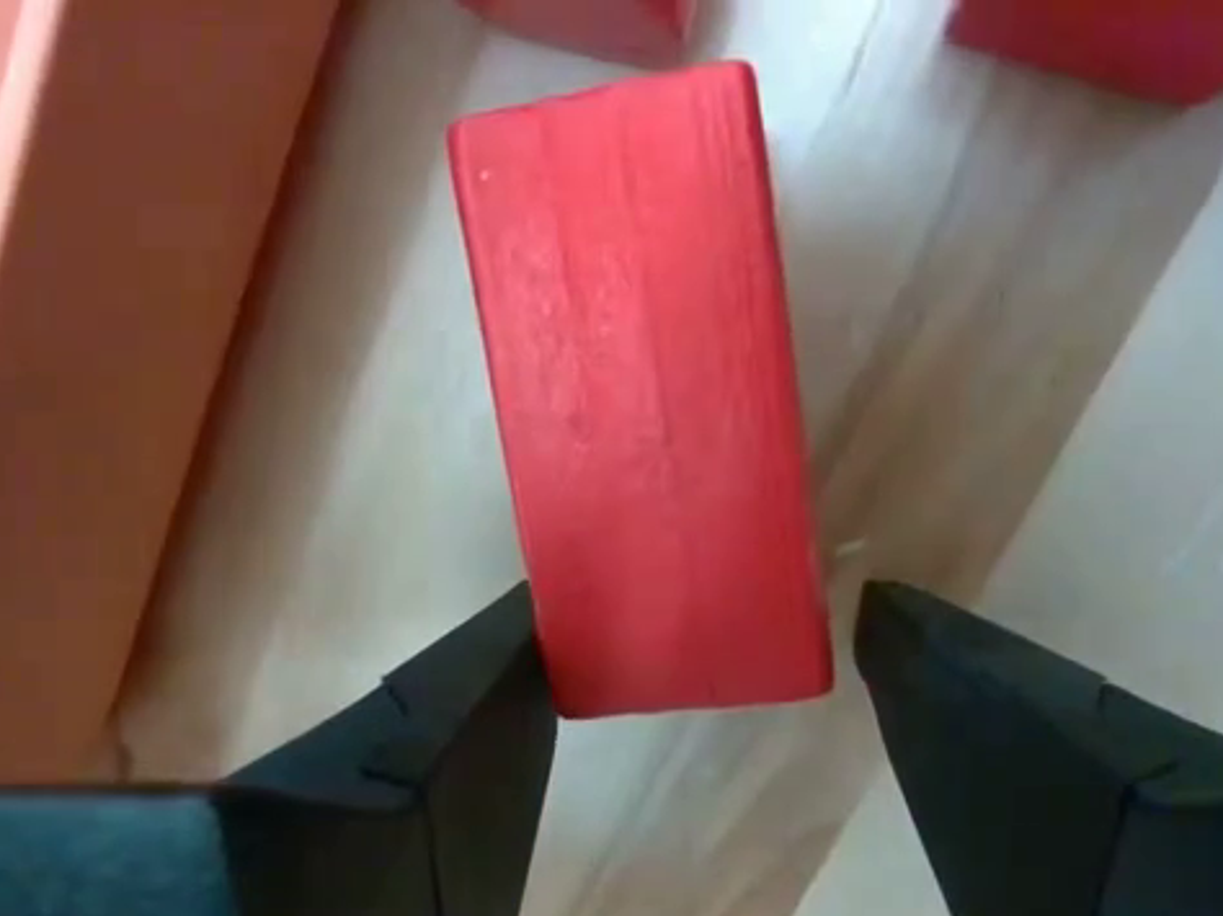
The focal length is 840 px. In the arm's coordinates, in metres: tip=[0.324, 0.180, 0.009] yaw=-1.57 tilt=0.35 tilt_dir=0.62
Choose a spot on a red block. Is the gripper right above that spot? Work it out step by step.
Red block: pixel (641, 388)
Going straight down, the gripper lands at: (719, 617)
Offset right in the picture ≈ -0.004 m
Offset up in the picture ≈ 0.029 m
Picture right, in the arm's axes = (cos(yaw), sin(yaw)) = (cos(-1.57), sin(-1.57)) = (0.001, -1.000)
Picture up, in the arm's axes = (-sin(yaw), cos(yaw)) = (1.000, 0.001)
Move = offset right · picture right + offset up · picture up = -0.004 · (0.001, -1.000) + 0.029 · (1.000, 0.001) = (0.029, 0.004) m
New position = tip + move = (0.324, 0.180) + (0.029, 0.004) = (0.353, 0.184) m
Distance to move = √(0.029² + 0.004²) = 0.029 m
Lined up (within 0.02 m)? 0.029 ≥ 0.02, so no
